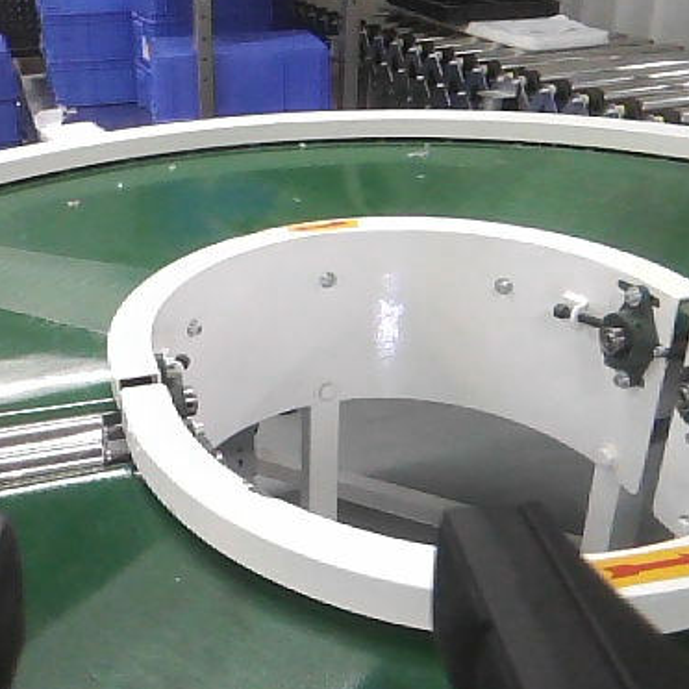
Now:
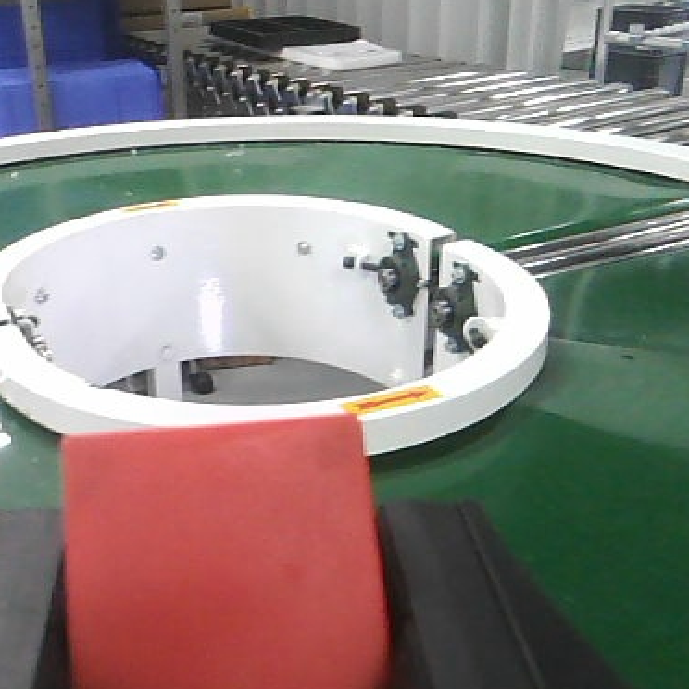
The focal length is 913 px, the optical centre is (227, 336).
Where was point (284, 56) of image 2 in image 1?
[470, 31]
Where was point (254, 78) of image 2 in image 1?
[435, 56]
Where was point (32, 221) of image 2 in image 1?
[188, 227]
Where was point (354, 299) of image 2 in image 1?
[563, 354]
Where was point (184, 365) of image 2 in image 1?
[343, 405]
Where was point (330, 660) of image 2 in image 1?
out of view
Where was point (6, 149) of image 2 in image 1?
[166, 137]
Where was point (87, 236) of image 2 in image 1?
[251, 258]
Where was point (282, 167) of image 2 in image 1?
[474, 175]
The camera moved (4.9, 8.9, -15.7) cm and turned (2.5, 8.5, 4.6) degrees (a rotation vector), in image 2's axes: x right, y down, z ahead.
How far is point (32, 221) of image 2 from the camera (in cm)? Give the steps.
Same point in image 1: (188, 227)
Lens distortion: small
With the camera's turn undone = (188, 227) rotated by (-2.5, -8.5, -4.6) degrees = (44, 275)
Disparity in y = 275 − 221 = 54 px
Pixels from centre = 275 − 336 = -61 px
Depth = (focal length × move down − pixels from centre × move ahead) ÷ disparity = (913 × 8.9 − (-61) × (-15.7)) ÷ 54 = (8125.7 − 957.7) ÷ 54 = 7168 ÷ 54 = 132.7 cm
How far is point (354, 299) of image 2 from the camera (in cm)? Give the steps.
Same point in image 1: (563, 354)
Lens distortion: small
With the camera's turn undone = (563, 354) rotated by (-2.5, -8.5, -4.6) degrees = (418, 372)
Disparity in y = 372 − 299 = 73 px
Pixels from centre = 372 − 336 = 36 px
Depth = (focal length × move down − pixels from centre × move ahead) ÷ disparity = (913 × 8.9 − 36 × (-15.7)) ÷ 73 = (8125.7 − (-565.2)) ÷ 73 = 8690.9 ÷ 73 = 119.1 cm
